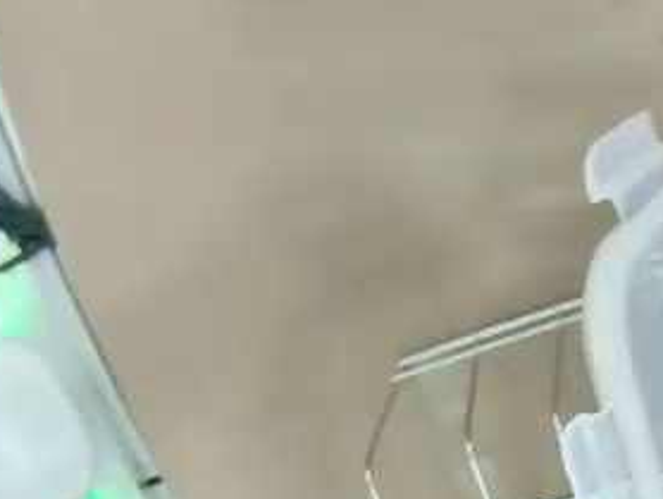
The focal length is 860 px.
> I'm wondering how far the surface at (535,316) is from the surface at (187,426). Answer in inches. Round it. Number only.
7
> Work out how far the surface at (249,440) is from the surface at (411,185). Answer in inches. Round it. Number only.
6
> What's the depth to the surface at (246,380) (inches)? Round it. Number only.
16
